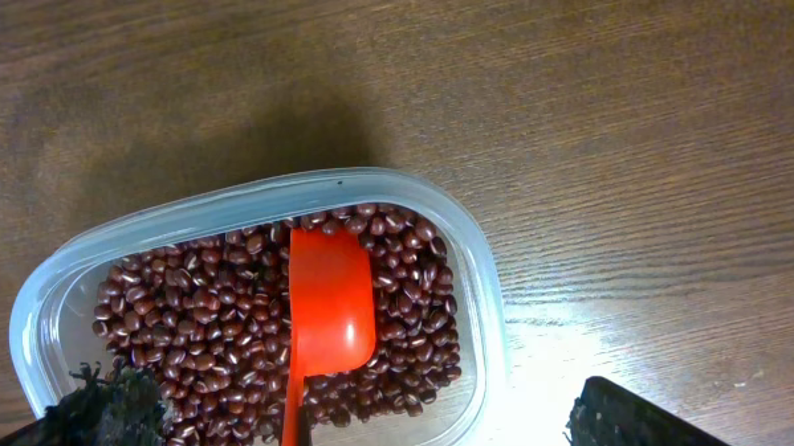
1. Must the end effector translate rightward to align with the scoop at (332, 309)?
no
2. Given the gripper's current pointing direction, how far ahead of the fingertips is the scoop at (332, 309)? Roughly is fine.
Close to 0.05 m.
